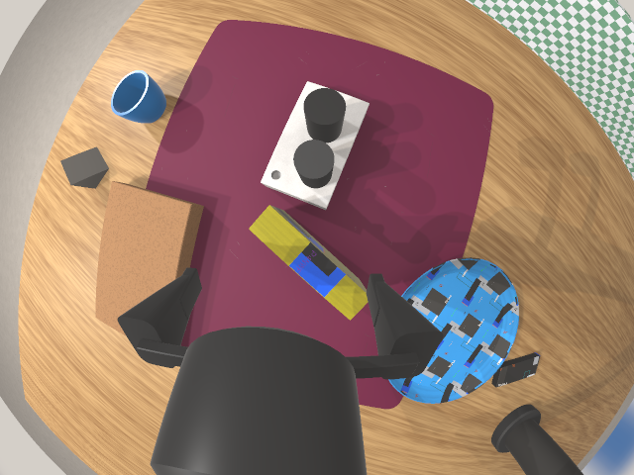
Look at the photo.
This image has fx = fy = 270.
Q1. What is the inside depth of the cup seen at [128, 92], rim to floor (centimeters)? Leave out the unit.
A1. 5

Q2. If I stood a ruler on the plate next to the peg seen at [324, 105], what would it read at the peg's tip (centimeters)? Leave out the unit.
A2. 5

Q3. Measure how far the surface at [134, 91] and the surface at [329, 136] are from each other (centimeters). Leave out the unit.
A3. 25

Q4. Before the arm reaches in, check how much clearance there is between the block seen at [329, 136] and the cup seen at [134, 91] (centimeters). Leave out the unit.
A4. 15

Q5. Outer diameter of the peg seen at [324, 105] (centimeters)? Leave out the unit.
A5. 3

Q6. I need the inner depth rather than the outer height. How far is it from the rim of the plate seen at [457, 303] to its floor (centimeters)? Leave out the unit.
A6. 1

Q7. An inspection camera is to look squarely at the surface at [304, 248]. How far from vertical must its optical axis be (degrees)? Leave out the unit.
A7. 0

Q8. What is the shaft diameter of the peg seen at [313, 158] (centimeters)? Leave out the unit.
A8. 3

